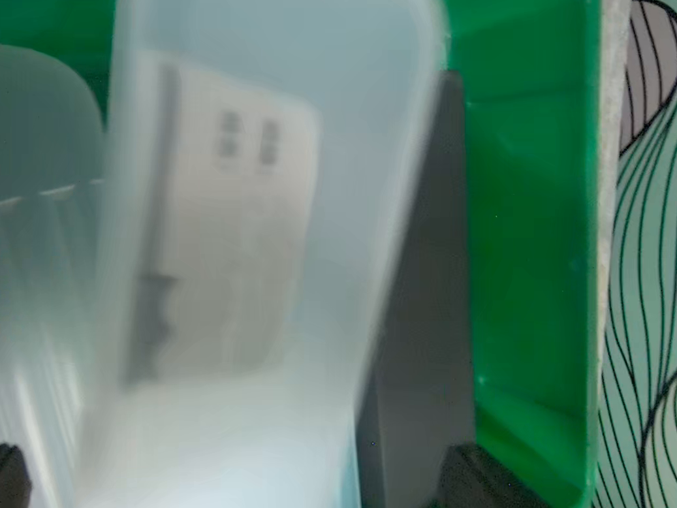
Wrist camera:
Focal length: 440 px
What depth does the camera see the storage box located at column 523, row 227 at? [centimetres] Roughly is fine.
It's 27 centimetres away.
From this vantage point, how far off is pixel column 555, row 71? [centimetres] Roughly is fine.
Depth: 23 centimetres.
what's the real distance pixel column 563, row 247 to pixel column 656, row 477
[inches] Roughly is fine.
Looks like 15 inches.
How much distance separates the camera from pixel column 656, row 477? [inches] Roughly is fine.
Roughly 21 inches.
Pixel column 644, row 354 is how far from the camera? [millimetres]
That's 507 millimetres.
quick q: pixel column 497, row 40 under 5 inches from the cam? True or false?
false
